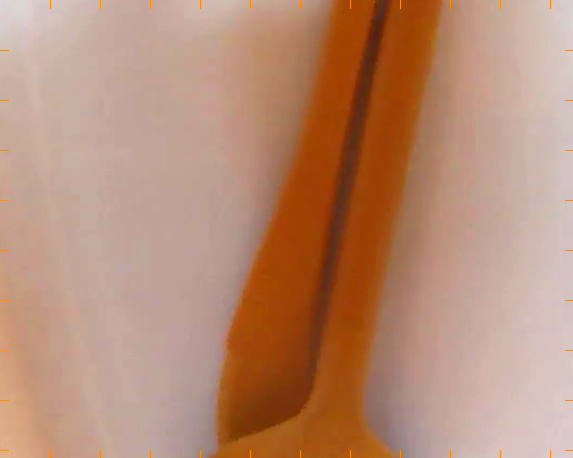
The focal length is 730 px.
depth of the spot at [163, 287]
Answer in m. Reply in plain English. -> I'd estimate 0.120m.
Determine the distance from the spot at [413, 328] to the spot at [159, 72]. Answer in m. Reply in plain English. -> Straight line: 0.059m.
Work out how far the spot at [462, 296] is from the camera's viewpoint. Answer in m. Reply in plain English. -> Somewhere near 0.116m.
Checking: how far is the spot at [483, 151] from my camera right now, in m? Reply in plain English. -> The spot at [483, 151] sits about 0.115m away.
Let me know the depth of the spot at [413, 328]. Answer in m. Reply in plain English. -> The depth is 0.117m.
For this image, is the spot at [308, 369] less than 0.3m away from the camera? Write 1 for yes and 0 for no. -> 1
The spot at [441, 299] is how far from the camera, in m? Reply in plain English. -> 0.116m from the camera.
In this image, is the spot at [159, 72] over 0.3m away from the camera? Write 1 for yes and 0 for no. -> 0
